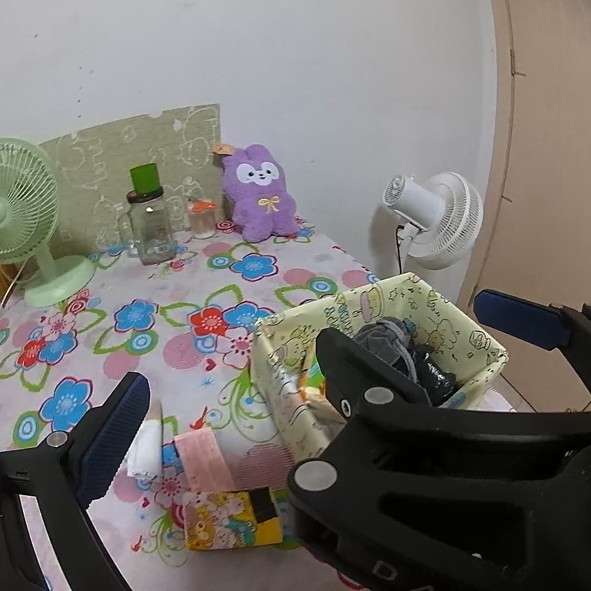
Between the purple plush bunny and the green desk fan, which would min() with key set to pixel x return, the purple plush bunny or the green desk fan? the green desk fan
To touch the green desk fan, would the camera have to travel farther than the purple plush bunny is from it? no
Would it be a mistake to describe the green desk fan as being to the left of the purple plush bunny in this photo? no
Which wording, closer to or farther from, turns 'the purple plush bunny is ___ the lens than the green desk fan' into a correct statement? farther from
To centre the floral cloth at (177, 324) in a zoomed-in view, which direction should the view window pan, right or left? left
